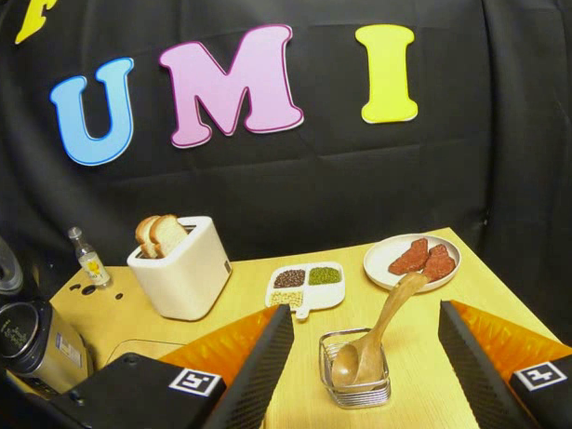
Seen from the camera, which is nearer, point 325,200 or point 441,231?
point 441,231

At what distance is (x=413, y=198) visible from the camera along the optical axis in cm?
85.5

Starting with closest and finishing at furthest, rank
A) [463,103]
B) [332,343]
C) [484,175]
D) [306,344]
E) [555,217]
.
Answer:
[332,343], [306,344], [555,217], [463,103], [484,175]

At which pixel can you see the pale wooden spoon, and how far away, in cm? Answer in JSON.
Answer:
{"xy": [379, 331], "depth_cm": 31.2}

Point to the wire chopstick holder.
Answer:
[353,373]

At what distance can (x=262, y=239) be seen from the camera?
2.850ft

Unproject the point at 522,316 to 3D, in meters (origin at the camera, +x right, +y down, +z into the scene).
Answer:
(0.357, 0.210, 0.343)

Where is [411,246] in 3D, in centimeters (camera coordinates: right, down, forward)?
(27.5, 8.6, 62.3)

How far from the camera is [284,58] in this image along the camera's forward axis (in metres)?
0.670

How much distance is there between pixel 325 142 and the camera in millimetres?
774

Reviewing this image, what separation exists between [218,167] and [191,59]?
33.2 cm

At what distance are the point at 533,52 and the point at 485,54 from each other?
0.190m

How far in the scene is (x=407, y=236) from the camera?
0.651 metres

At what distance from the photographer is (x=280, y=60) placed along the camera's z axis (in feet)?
2.205

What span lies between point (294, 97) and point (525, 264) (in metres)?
0.940

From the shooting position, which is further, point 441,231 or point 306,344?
point 441,231

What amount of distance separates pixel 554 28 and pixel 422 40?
16.90 inches

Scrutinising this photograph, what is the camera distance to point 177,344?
1.664 feet

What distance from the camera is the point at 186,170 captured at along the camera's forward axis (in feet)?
2.524
